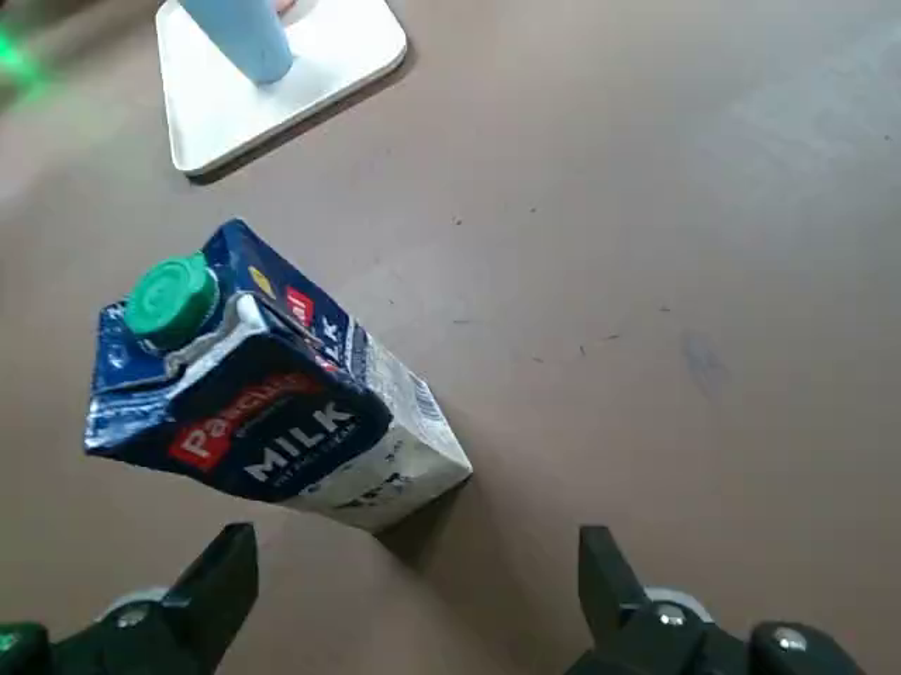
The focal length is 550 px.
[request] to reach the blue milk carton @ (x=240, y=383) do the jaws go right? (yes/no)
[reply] no
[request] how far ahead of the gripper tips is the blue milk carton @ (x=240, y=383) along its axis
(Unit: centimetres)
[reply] about 1.7cm
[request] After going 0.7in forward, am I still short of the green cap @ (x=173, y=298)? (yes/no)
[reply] yes
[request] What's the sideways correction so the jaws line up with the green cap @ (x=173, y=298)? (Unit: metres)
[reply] left 0.085m
